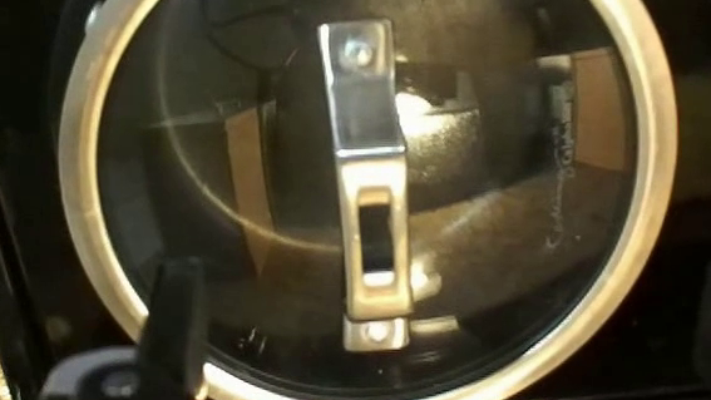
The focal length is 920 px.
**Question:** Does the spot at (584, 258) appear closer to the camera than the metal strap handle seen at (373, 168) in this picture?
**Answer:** no

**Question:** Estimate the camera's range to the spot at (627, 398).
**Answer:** About 47.8 cm from the camera.

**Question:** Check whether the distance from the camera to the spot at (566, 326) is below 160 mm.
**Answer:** no

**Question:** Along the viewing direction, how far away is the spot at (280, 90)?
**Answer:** 34.5 cm from the camera.

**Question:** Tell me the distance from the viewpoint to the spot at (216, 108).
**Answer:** Estimated at 34.2 cm.

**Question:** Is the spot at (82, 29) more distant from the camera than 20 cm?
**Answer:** yes

